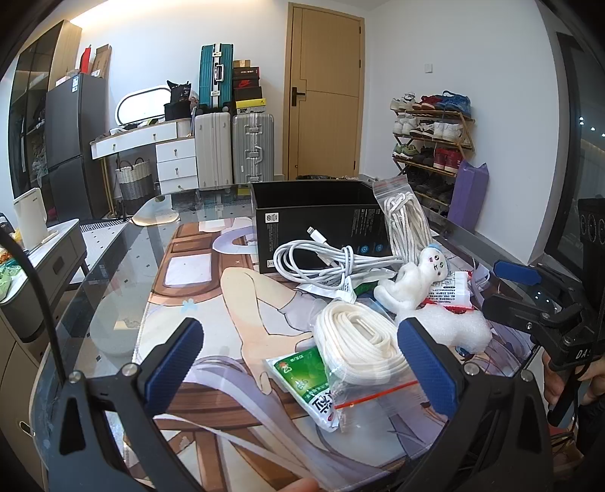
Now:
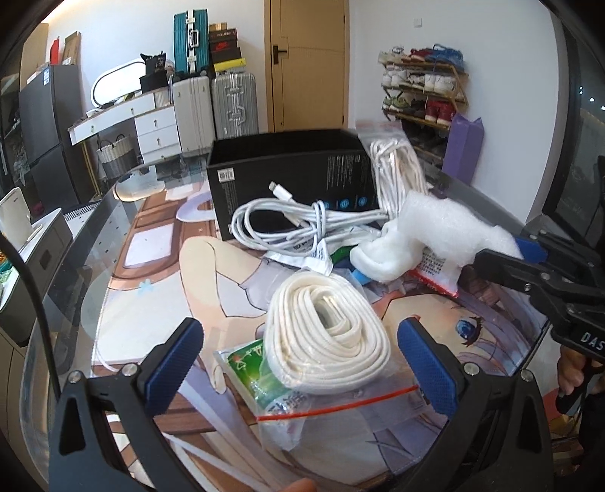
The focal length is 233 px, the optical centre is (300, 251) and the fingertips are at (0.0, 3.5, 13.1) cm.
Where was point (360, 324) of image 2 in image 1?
[389, 337]
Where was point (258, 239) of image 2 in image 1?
[300, 273]
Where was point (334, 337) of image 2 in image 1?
[374, 345]
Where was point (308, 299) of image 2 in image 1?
[347, 320]
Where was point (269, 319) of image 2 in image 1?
[319, 334]
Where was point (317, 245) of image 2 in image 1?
[344, 280]
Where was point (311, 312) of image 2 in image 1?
[352, 329]
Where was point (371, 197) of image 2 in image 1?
[386, 245]
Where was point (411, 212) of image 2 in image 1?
[419, 257]
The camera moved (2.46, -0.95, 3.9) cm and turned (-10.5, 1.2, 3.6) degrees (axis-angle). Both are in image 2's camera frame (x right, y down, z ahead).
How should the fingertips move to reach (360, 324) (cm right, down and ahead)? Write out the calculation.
In image 1: (389, 337)
Lens distortion: too large to triangulate
Estimated depth ~ 11.4 cm
Right of the camera ~ 3.1 cm
Down from the camera ~ 3.8 cm
From the fingertips = (right, down, depth) - fingertips = (3.1, 3.8, 11.4) - (0.0, 3.5, 13.1) = (3.1, 0.3, -1.7) cm
Between the fingers? maybe
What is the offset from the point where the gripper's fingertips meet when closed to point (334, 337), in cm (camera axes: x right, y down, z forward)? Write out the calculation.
In image 1: (374, 345)
Lens distortion: too large to triangulate
Estimated depth ~ 10.6 cm
Right of the camera ~ 1.6 cm
Down from the camera ~ 4.1 cm
From the fingertips = (right, down, depth) - fingertips = (1.6, 4.1, 10.6) - (0.0, 3.5, 13.1) = (1.6, 0.6, -2.5) cm
Between the fingers? maybe
